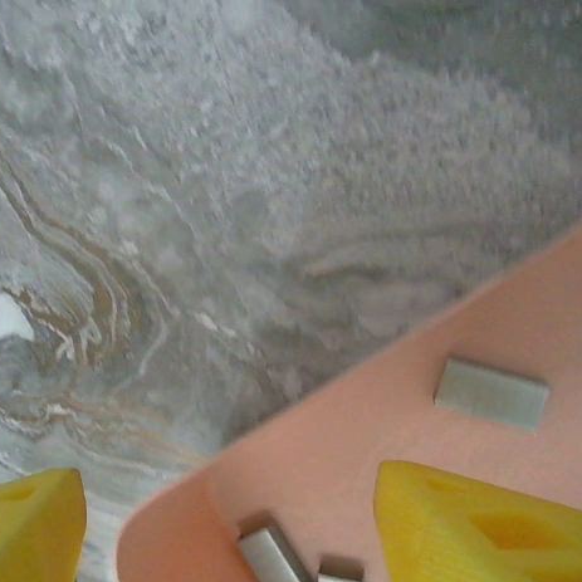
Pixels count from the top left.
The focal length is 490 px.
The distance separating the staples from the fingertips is 7.0 centimetres.
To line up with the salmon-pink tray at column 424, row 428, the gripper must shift right.
